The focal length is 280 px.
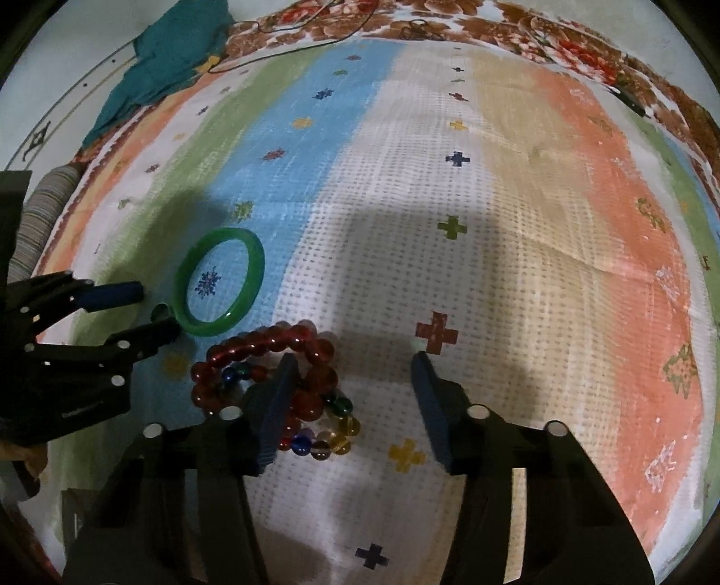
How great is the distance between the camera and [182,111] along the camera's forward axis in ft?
0.997

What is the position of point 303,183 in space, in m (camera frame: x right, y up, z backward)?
(-0.038, 0.076, -0.177)

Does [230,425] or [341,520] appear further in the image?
[341,520]

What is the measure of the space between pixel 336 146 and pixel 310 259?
103 millimetres

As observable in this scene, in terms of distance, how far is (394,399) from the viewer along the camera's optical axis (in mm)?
114

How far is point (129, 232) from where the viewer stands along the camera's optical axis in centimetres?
19.6

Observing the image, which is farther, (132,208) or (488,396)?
(132,208)

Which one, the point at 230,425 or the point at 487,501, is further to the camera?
the point at 230,425

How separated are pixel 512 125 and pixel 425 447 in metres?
0.254

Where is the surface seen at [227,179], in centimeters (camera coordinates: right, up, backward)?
(-11.0, 9.6, -19.9)

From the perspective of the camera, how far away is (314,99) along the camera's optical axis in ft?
0.770

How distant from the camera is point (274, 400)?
0.085 m

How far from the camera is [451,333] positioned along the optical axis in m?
0.121

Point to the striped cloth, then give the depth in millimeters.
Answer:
(450, 252), 137 millimeters

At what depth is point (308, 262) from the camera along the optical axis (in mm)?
149

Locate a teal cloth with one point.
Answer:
(173,50)

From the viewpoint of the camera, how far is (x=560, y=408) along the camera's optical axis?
0.321ft

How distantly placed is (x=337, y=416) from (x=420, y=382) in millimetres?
42

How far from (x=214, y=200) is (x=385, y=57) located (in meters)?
0.301
